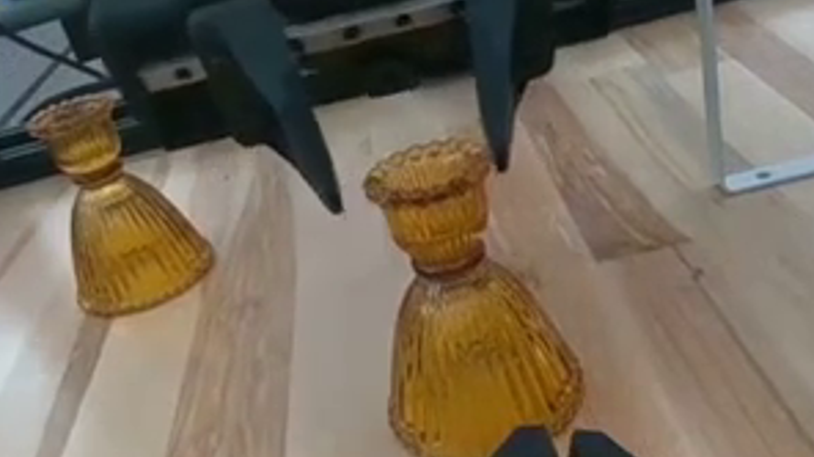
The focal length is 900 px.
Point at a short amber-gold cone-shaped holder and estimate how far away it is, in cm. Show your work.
Position in the image: (141, 251)
Edge pixels: (95, 97), (153, 304)
Size in pixels = √((153 − 95)² + (304 − 97)²) = 215 px
True size ≈ 9.8 cm
Depth = focal length × true size ÷ size in pixels = 900 × 9.8 ÷ 215 = 41.0 cm
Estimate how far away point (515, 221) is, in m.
0.417
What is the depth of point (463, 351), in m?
0.280
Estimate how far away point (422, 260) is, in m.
0.272
